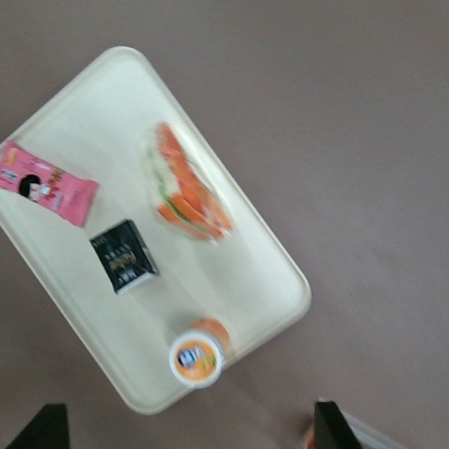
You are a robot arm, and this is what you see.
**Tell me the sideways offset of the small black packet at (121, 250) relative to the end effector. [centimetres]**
left by 10.7 centimetres

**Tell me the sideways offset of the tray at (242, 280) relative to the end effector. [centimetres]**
right by 3.2 centimetres

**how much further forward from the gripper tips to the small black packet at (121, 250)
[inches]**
13.1 inches

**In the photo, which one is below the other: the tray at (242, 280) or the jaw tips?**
the jaw tips

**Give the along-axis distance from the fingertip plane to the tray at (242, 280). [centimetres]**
34.2 centimetres

